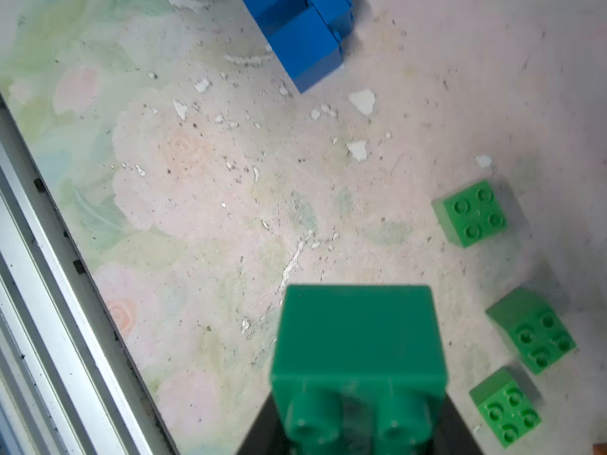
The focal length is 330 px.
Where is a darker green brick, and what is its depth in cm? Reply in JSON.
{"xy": [505, 408], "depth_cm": 22.4}
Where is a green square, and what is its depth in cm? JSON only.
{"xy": [469, 215], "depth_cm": 21.2}
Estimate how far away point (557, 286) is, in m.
0.242
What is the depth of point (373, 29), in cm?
25.7
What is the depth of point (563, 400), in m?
0.238
